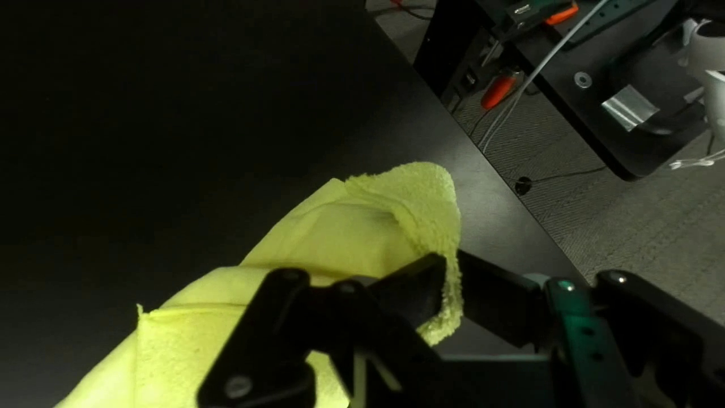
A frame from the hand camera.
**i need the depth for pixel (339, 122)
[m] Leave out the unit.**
0.398

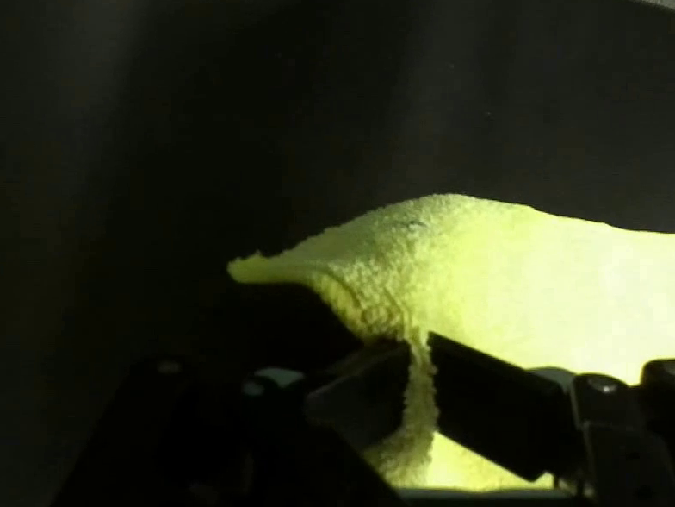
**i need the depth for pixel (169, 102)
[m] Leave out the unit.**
0.287

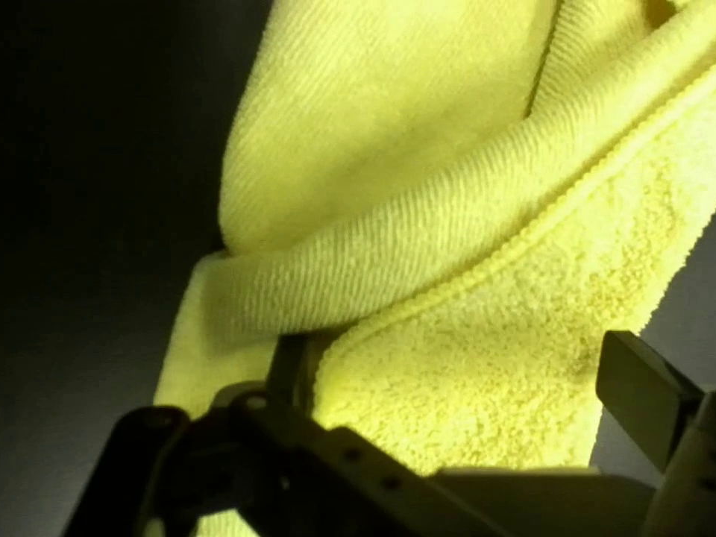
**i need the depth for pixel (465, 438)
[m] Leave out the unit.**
0.173

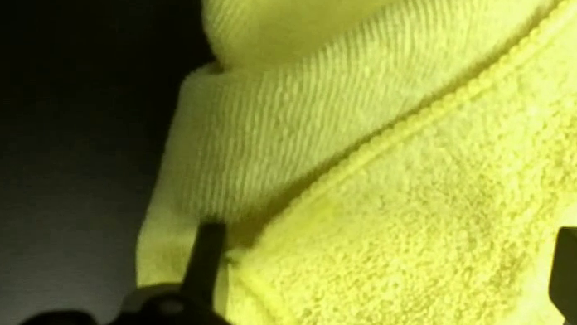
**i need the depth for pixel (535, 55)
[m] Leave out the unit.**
0.157

